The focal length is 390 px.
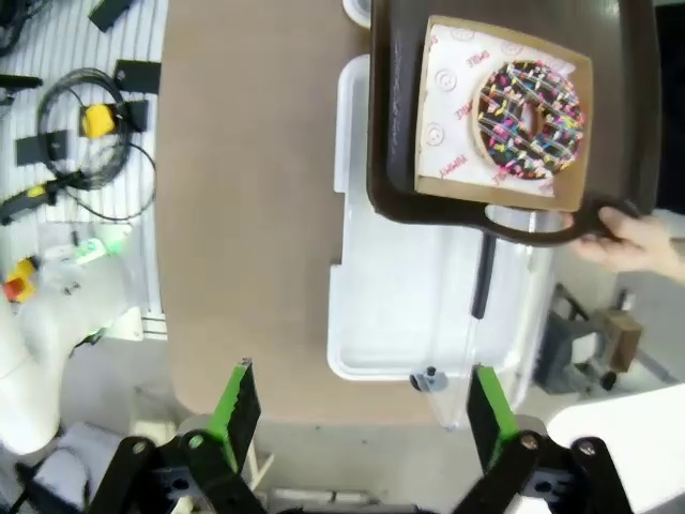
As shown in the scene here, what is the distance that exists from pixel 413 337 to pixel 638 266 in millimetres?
349

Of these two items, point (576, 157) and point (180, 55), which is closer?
point (576, 157)

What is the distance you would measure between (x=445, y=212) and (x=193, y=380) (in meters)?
0.501

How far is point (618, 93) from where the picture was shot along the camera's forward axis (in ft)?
0.894

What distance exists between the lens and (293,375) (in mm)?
597

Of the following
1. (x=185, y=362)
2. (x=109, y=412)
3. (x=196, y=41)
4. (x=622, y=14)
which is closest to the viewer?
(x=622, y=14)

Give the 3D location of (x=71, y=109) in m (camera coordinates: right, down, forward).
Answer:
(-0.523, -0.302, 0.574)

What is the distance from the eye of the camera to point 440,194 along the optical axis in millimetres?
277

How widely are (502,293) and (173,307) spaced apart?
19.82 inches

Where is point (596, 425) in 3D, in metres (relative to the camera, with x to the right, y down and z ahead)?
(0.587, 0.368, 0.712)

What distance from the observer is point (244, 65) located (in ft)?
1.505

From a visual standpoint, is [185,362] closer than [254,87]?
No

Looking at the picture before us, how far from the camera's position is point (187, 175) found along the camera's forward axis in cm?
49.7

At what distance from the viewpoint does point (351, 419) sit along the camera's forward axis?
0.632 m

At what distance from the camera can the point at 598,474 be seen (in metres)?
0.071

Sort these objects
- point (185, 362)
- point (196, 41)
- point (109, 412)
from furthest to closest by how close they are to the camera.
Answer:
point (109, 412) → point (185, 362) → point (196, 41)

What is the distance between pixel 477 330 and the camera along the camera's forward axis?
0.584 metres

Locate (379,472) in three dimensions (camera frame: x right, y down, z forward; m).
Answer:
(0.181, 1.025, 1.748)

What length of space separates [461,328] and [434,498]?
1747 mm

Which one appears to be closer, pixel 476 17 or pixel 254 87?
pixel 476 17

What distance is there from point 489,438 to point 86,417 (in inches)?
86.19

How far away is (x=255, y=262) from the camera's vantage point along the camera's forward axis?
539 millimetres

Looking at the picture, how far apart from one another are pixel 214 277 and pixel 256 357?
5.54 inches
